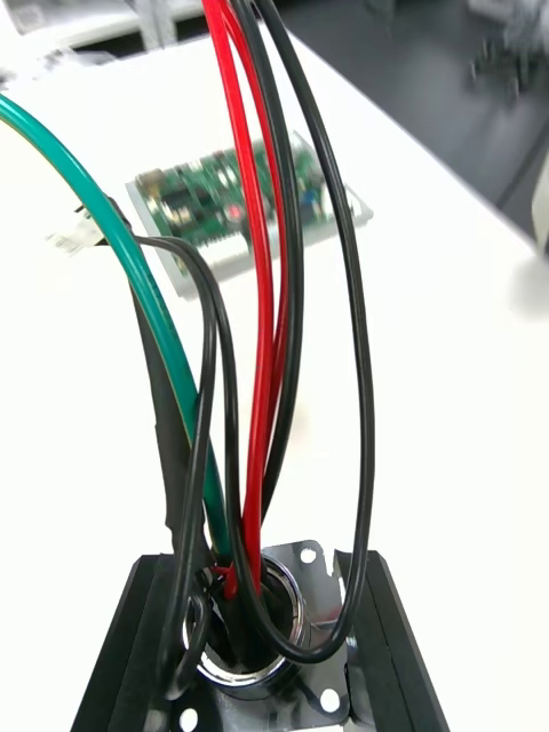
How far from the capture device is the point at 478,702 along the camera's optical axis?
21.5cm

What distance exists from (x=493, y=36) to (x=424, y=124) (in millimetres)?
904

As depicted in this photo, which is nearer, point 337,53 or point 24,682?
point 24,682

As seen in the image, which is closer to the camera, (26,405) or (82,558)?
(82,558)

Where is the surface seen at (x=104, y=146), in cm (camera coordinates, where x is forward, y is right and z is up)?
(48.0, -17.9, 23.5)

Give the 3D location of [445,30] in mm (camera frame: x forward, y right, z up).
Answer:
(2206, 869, 1664)

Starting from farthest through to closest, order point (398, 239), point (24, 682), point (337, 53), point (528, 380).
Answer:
1. point (337, 53)
2. point (398, 239)
3. point (528, 380)
4. point (24, 682)

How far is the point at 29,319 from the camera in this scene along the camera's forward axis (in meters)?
0.363

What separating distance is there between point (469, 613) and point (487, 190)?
63.68 inches

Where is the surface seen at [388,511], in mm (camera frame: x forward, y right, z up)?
(266, 70, -88)

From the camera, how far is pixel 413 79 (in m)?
1.947

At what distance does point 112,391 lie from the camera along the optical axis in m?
0.324

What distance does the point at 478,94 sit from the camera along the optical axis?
1.866 metres

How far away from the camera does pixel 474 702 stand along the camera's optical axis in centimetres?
21.5

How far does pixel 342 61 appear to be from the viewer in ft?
6.731

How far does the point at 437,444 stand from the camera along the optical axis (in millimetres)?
287

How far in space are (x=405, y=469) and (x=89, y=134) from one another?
482 millimetres

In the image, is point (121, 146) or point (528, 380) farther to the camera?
point (121, 146)

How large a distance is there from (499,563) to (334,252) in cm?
25.6

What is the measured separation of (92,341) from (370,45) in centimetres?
243.0

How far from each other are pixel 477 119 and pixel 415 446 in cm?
194.3

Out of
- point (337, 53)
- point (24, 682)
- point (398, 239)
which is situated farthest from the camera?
point (337, 53)

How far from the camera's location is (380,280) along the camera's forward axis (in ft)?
1.193
